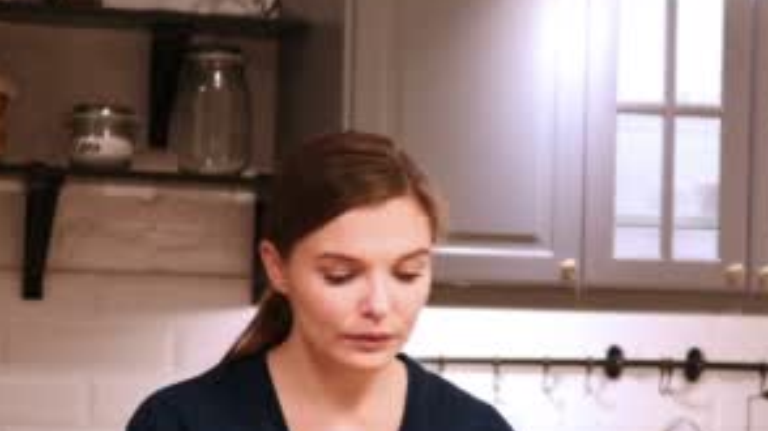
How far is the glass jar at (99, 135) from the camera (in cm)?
375.0
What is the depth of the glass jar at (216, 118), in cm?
387.5
